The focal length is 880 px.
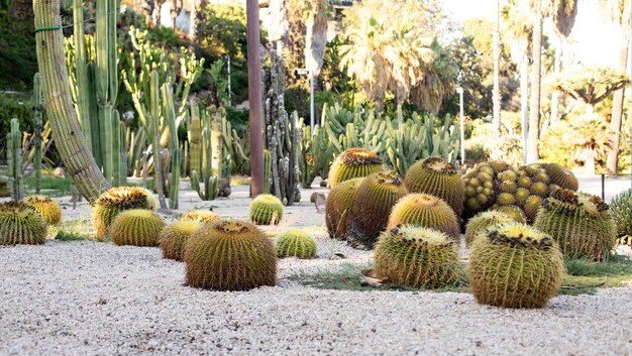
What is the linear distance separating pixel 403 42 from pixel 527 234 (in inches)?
1468

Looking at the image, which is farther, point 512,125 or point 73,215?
point 512,125

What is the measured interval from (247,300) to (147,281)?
1140 mm

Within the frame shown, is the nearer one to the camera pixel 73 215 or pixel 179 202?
pixel 73 215

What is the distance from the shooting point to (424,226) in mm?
7875

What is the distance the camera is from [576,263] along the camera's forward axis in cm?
756

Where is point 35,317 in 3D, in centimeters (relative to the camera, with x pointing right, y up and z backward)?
(-173, -86, -543)

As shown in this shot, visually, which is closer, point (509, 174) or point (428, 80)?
point (509, 174)

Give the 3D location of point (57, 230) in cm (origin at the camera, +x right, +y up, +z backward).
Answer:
(-291, -59, -988)

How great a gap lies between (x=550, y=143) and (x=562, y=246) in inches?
1039

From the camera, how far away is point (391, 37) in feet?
137

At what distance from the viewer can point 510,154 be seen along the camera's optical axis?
36.1 metres

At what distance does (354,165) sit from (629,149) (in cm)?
2630

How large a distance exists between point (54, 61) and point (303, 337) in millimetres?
7345

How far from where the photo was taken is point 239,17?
184 ft

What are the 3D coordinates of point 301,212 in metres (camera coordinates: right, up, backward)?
(-0.22, -0.51, -12.95)

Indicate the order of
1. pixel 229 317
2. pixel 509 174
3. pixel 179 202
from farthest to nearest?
pixel 179 202 > pixel 509 174 > pixel 229 317

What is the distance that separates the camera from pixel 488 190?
10.3 m

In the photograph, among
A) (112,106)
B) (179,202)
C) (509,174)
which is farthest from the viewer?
(179,202)

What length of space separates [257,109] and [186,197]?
3.58 m

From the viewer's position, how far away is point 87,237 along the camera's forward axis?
9.53 meters

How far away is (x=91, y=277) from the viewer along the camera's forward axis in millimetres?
6812

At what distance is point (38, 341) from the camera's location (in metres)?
4.84
